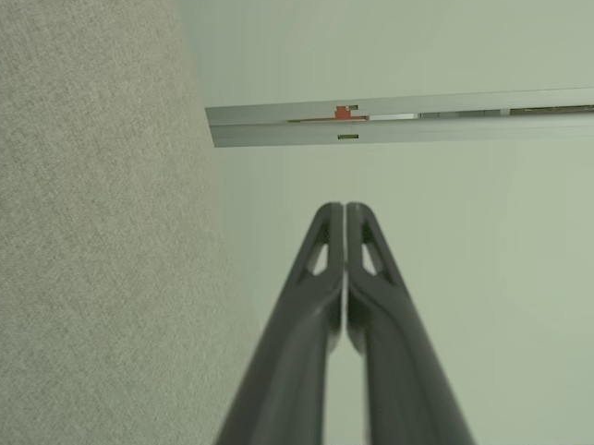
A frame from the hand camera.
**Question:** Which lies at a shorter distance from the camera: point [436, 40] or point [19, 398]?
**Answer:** Point [19, 398].

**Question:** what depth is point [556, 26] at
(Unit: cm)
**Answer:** About 53.7 cm.

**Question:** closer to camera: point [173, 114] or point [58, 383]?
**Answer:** Point [58, 383].

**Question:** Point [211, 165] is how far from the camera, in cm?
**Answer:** About 42.7 cm.

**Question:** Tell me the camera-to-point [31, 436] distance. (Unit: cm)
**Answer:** About 20.4 cm.

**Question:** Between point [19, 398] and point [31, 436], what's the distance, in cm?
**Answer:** About 2.0 cm.

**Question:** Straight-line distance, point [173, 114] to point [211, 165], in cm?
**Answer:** About 8.8 cm.

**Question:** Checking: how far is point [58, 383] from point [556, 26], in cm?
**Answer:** About 63.7 cm.

